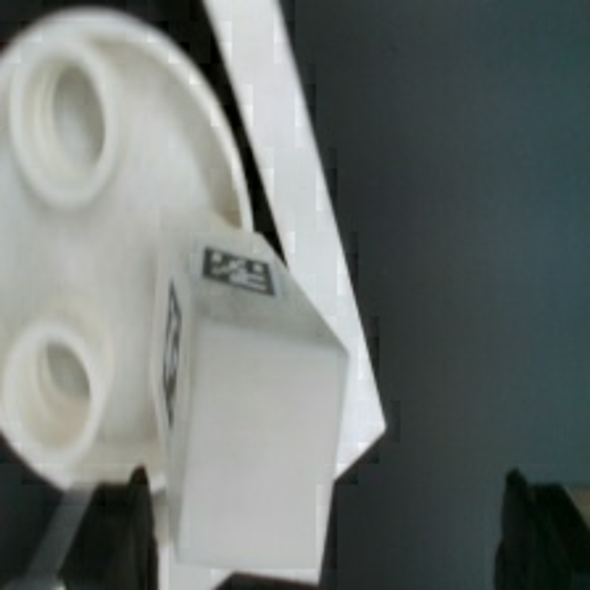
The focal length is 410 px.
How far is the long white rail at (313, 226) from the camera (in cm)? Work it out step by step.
Real size ≈ 2.1 cm
Opposite edges: (280, 236), (336, 220)
Apparent size = √((336 - 280)² + (236 - 220)²) = 58 px
Distance from the camera = focal length · real size / apparent size = 410 · 2.1 / 58 = 14.8 cm
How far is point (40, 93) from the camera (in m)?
0.141
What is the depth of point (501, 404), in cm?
21.7
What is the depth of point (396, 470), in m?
0.213
